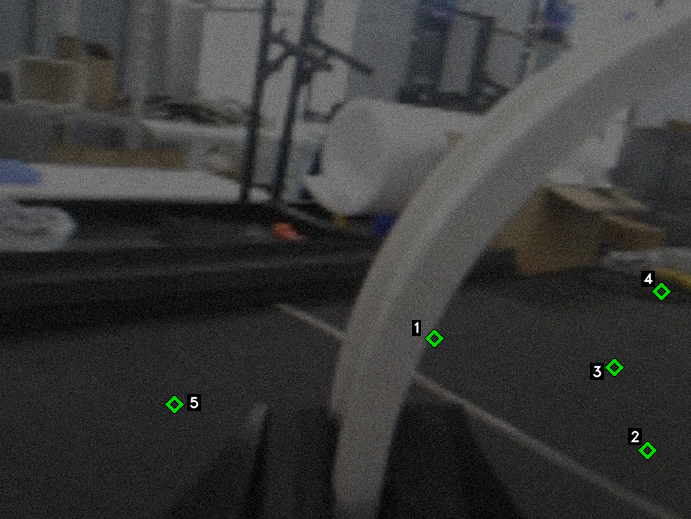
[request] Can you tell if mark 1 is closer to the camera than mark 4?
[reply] yes
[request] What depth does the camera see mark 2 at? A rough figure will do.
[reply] 0.99 m
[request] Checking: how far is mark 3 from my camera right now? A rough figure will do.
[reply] 1.29 m
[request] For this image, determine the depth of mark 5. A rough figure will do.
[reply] 0.90 m
